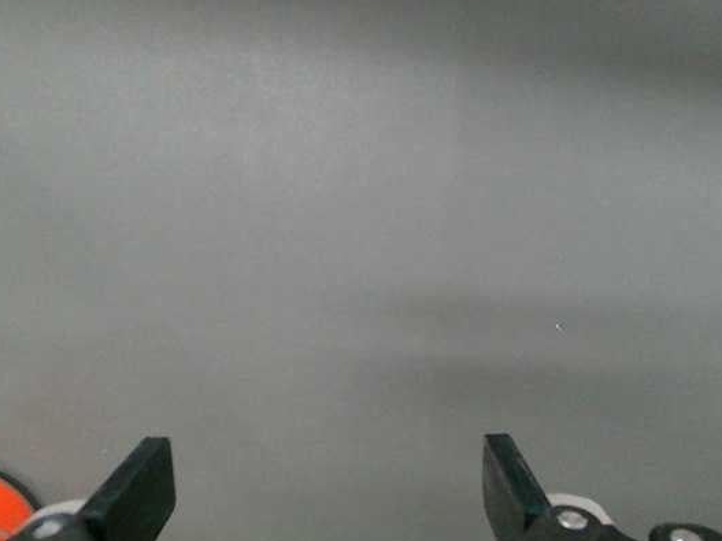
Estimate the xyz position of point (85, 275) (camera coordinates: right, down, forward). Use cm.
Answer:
(-31.1, 0.6, 59.7)

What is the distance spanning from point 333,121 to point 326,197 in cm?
8.1

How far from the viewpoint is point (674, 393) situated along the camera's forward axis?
596mm

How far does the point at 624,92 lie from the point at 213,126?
431 mm

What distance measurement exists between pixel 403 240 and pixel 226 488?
36.5 centimetres

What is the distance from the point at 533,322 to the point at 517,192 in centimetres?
14.5

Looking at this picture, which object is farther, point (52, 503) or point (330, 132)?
point (52, 503)

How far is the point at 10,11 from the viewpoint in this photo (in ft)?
1.806

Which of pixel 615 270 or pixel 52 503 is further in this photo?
pixel 52 503

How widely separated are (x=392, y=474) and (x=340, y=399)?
0.112 metres

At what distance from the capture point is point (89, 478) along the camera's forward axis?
2.103 ft

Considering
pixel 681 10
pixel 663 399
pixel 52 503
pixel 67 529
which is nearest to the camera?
pixel 67 529

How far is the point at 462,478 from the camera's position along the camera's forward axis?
24.55 inches

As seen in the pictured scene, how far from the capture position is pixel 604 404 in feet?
1.972

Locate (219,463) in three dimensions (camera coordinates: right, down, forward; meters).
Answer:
(-0.168, 0.230, 0.631)

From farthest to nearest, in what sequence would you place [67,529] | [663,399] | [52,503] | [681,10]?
[52,503] > [663,399] > [681,10] > [67,529]

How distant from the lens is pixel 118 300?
60.1 centimetres

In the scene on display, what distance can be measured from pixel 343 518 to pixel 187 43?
0.566 metres

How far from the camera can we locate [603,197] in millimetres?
562

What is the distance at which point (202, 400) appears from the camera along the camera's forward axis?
24.33 inches

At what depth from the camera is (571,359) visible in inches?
23.35

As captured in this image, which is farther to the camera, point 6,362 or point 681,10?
point 6,362

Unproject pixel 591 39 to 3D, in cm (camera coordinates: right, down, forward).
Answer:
(23.5, -23.6, 53.6)
